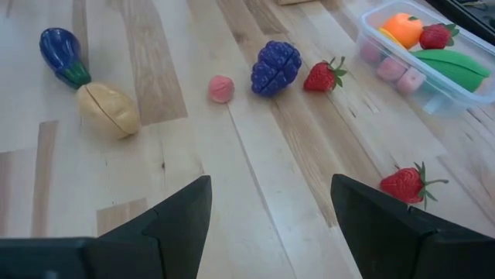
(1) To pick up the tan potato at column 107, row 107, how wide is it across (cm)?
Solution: 3.7 centimeters
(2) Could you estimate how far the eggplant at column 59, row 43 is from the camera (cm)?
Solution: 25.2 centimeters
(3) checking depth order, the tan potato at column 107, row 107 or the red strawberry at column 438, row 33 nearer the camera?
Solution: the tan potato
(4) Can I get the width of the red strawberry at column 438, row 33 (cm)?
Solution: 4.1 centimeters
